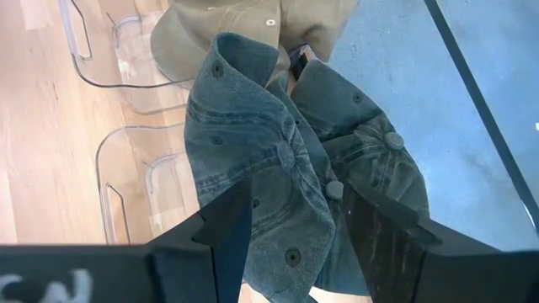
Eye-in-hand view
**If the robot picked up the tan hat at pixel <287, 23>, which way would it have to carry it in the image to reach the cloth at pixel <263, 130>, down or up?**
down

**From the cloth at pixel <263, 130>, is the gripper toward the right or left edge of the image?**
right

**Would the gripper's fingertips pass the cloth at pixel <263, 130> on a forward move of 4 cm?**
no

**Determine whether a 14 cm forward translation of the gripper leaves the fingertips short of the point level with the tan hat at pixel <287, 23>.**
yes

